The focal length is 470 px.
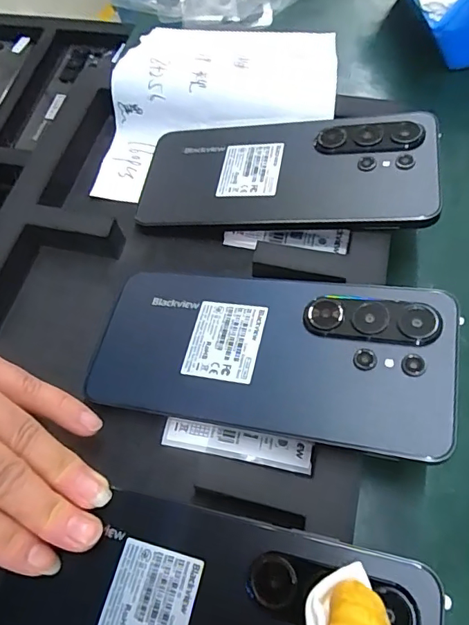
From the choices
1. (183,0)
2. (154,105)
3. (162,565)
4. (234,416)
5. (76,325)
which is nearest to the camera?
(162,565)

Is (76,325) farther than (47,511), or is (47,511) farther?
(76,325)

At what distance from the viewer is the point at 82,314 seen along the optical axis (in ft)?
0.857

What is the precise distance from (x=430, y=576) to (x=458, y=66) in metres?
0.341

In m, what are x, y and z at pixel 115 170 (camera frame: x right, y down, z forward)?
(-0.078, -0.093, 0.309)

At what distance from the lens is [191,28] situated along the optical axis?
39.3 centimetres

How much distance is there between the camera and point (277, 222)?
0.256m

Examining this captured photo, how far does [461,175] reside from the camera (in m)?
0.295

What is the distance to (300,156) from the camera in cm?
27.2

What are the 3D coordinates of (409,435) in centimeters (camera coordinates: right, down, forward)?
(6.9, 4.8, 18.6)

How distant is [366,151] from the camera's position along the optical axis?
0.262 metres

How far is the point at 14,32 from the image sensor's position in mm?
549

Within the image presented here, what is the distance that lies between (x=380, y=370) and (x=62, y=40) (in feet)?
1.729

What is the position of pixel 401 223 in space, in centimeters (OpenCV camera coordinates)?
(8.5, -4.5, 23.9)

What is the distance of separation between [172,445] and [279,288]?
9.3cm

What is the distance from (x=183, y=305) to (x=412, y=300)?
111 mm

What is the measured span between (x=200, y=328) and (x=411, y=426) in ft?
0.348

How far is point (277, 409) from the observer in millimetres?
206

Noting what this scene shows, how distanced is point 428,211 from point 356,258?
0.041m

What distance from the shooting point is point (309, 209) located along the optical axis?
252 millimetres

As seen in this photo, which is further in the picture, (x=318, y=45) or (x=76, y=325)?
(x=318, y=45)

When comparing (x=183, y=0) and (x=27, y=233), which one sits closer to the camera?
(x=27, y=233)

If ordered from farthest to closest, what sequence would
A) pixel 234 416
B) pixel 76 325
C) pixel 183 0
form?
pixel 183 0 > pixel 76 325 > pixel 234 416
